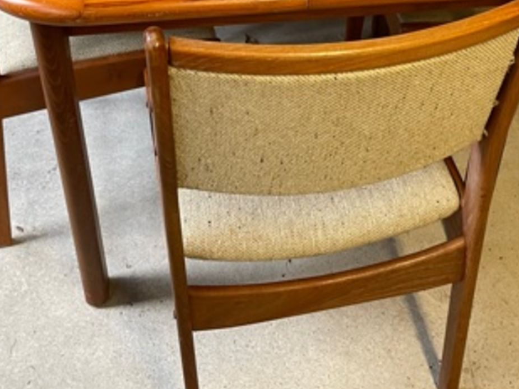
Q: Answer this for the image: the beige fabric seat cushion @ (311, 218) closer to the camera than the upholstered chair back @ (330, 122)? Reply YES or NO.
A: NO
Q: Which is closer: the table leg @ (70, 157), the spot at pixel (120, 170)? Use a full sentence.
A: Between the table leg @ (70, 157) and the spot at pixel (120, 170), the one more in the foreground is the table leg @ (70, 157).
Q: Which is closer to the camera if you compare the spot at pixel (22, 306) and the spot at pixel (336, 136)? Use a full sentence.
A: Between the spot at pixel (22, 306) and the spot at pixel (336, 136), the lens is nearest to the spot at pixel (336, 136).
Q: Find the distance between the spot at pixel (315, 147) and the camera. Give it in cm. Use a full sentence.
A: The spot at pixel (315, 147) has a depth from the camera of 136 centimeters.
Q: Estimate the distance that separates the spot at pixel (120, 170) and the table leg @ (70, 157). Give it in cm. Use a full sentence.
A: The distance from the spot at pixel (120, 170) to the table leg @ (70, 157) is 49 centimeters.
Q: What is the Euclidean distance between the beige fabric seat cushion @ (311, 218) and the upholstered chair back @ (330, 122), in cm? Use a full sentence.
A: From the beige fabric seat cushion @ (311, 218) to the upholstered chair back @ (330, 122) it is 30 centimeters.
